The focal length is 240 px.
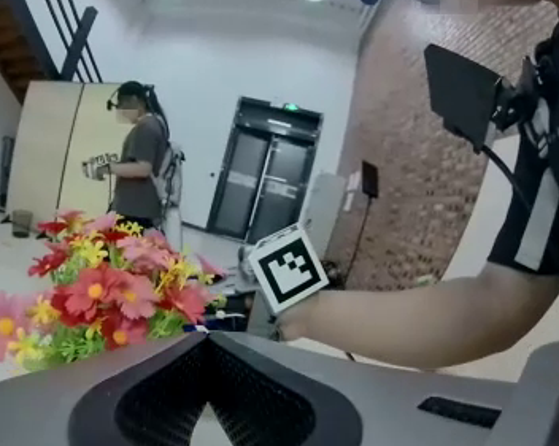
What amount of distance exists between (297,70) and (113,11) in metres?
4.50

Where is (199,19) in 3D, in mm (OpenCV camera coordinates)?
(-1677, -5185, 4706)

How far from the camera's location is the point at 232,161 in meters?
5.29

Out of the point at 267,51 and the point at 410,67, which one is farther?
the point at 267,51

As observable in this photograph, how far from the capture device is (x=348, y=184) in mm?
4355

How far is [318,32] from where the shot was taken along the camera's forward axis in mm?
5051

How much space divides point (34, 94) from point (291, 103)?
4875mm

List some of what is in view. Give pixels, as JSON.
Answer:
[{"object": "flowers", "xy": [102, 284]}]

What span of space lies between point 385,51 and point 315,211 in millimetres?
3037

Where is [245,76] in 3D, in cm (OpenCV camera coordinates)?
(-63.1, -338.5, 502.9)

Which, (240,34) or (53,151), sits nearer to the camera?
(53,151)

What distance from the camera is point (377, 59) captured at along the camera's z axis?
3906mm

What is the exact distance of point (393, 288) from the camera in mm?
2267

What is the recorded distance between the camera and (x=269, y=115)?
523.0 cm

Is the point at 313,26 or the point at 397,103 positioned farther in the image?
the point at 313,26

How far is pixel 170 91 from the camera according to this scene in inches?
189.85

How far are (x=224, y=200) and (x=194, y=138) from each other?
1.61 m

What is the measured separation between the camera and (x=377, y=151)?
3.44 metres
